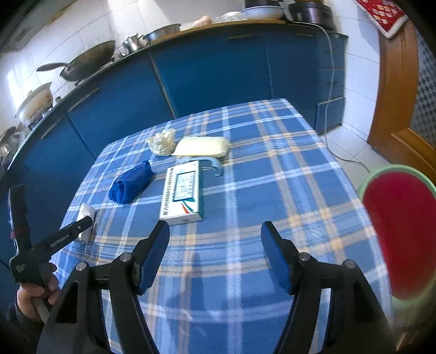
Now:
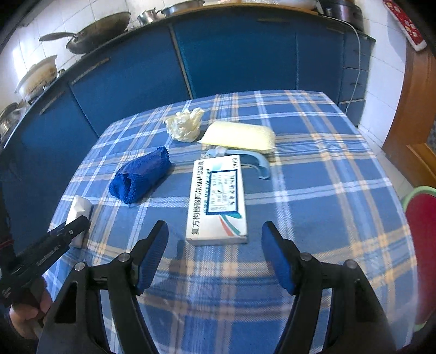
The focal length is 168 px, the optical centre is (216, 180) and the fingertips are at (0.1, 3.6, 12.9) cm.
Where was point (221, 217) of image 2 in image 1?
[182, 202]
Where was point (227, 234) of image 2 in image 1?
[185, 213]
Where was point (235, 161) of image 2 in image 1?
[194, 165]
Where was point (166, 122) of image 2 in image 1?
[148, 142]
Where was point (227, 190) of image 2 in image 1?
[188, 184]
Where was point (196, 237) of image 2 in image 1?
[165, 217]
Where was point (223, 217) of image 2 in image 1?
[183, 202]
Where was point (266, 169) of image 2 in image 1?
[218, 168]
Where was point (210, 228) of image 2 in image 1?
[174, 210]
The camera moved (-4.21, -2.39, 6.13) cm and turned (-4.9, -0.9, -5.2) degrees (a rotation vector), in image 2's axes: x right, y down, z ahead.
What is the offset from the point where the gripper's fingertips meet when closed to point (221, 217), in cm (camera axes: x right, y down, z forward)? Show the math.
Match in image 1: (182, 202)
Lens distortion: small
Without the rotation = (182, 202) rotated by (4.9, 0.9, 5.2) degrees = (184, 184)
Shift in x = 184 − 221 = -37 px
Pixels from centre = 184 − 216 = -32 px
Depth = (focal length × move right − pixels from centre × move ahead) ÷ shift = (168 × (-4.21) − (-32) × 6.13) ÷ (-37) = (-707.28 − (-196.16)) ÷ (-37) = -511.12 ÷ (-37) = 13.8 cm
Right of the camera = (x − centre x) × depth ÷ focal length = (221 − 216) × 13.8 ÷ 168 = 0.4 cm
Down from the camera = (y − centre y) × depth ÷ focal length = (217 − 180) × 13.8 ÷ 168 = 3.0 cm
From the fingertips = (right, down, depth) − fingertips = (0.4, 3.0, 13.8) − (0.1, 3.6, 12.9) = (0.3, -0.6, 0.9) cm
Between the fingers? maybe
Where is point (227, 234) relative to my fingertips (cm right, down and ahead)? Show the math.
Match in image 1: (185, 213)
Lens distortion: small
Without the rotation = (185, 213) rotated by (4.9, 0.9, 5.2) degrees = (186, 195)
Shift in x = 186 − 227 = -41 px
Pixels from centre = 186 − 216 = -30 px
Depth = (focal length × move right − pixels from centre × move ahead) ÷ shift = (168 × (-4.21) − (-30) × 6.13) ÷ (-41) = (-707.28 − (-183.9)) ÷ (-41) = -523.38 ÷ (-41) = 12.8 cm
Right of the camera ≈ 0.9 cm
Down from the camera ≈ 4.4 cm
From the fingertips = (right, down, depth) − fingertips = (0.9, 4.4, 12.8) − (0.1, 3.6, 12.9) = (0.8, 0.8, -0.1) cm
Between the fingers? yes
